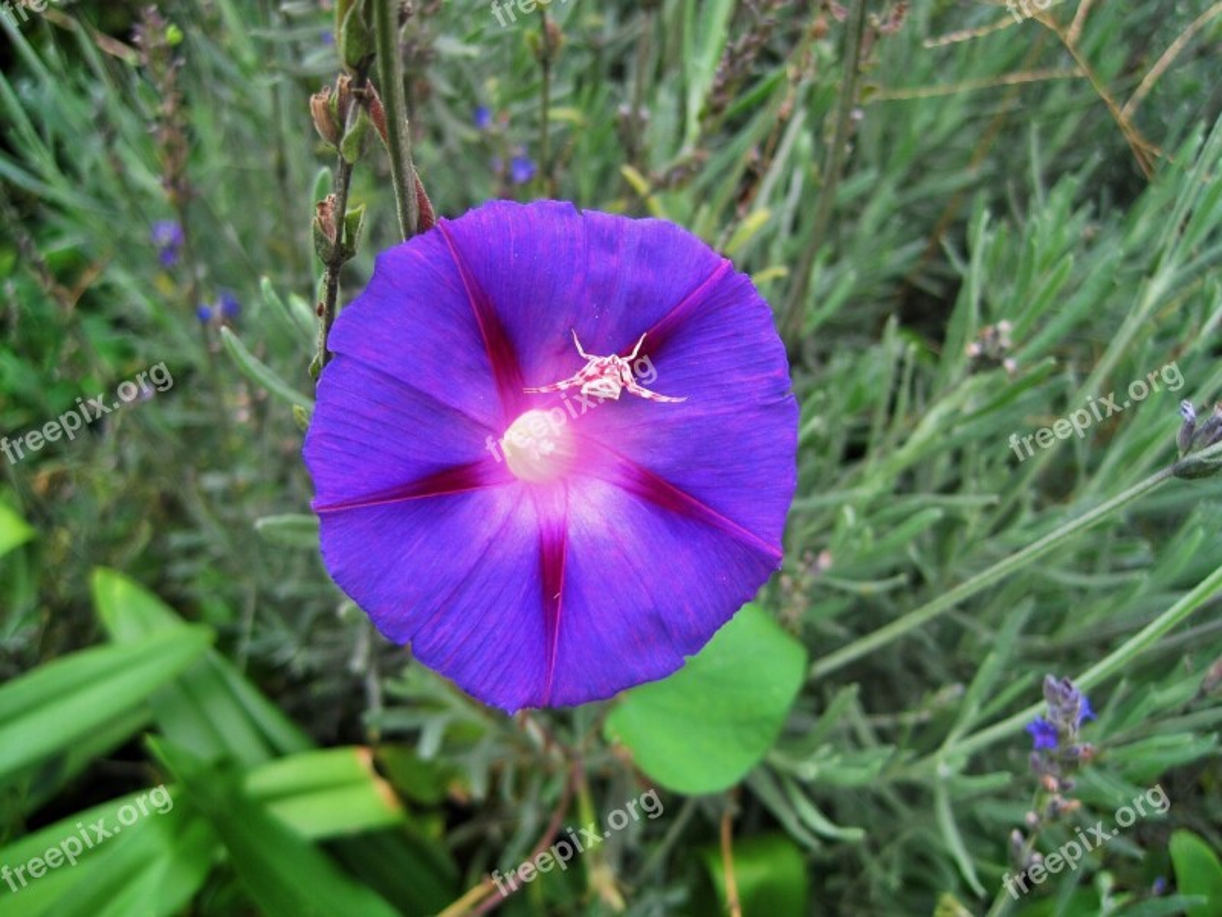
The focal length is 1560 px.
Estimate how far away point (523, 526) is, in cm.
22.3
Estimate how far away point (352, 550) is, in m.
0.209
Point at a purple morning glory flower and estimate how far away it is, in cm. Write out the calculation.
Pixel: (552, 450)
Opposite edges: (492, 702), (607, 216)
Size in the image = √((607 − 492)² + (702 − 216)²) = 499 px
Actual size ≈ 7.0 cm
Depth = focal length × actual size / size in the image = 1560 × 7.0 / 499 = 21.9 cm
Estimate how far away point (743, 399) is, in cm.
22.2
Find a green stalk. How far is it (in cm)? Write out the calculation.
Pixel: (986, 578)
Opposite edges: (811, 676), (1212, 450)
Size in the image = √((1212 − 811)² + (676 − 450)²) = 460 px
Actual size ≈ 7.7 cm
Depth = focal length × actual size / size in the image = 1560 × 7.7 / 460 = 26.1 cm
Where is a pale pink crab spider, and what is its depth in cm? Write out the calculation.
Pixel: (605, 376)
Opposite edges: (526, 388), (686, 399)
Size in the image = √((686 − 526)² + (399 − 388)²) = 160 px
Actual size ≈ 2.2 cm
Depth = focal length × actual size / size in the image = 1560 × 2.2 / 160 = 21.5 cm
